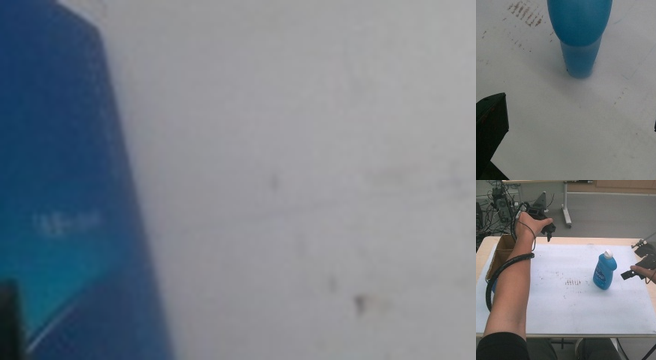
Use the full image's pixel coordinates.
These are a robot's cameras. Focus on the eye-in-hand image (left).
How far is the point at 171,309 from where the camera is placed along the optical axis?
0.32 m

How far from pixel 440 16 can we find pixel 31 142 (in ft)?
0.54

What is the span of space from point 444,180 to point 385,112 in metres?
0.03

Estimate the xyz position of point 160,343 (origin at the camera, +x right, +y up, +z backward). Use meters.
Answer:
(-0.029, -0.062, -0.306)

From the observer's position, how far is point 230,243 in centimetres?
31.8

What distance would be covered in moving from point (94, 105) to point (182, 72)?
4.4cm

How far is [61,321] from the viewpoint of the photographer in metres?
0.21

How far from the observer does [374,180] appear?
0.31 metres

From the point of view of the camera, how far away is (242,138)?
0.32 meters

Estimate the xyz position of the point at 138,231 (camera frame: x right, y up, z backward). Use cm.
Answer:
(-3.8, -2.0, -31.1)

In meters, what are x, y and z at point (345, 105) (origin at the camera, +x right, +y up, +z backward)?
(0.042, 0.028, -0.311)

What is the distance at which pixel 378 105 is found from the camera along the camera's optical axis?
1.016 ft

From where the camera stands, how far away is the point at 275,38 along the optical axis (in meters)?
0.31

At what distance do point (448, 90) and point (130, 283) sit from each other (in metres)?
0.14

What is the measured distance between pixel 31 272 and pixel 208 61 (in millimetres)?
142

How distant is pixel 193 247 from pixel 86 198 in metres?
0.07

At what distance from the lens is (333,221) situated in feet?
1.02

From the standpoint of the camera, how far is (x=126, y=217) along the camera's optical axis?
0.30 metres
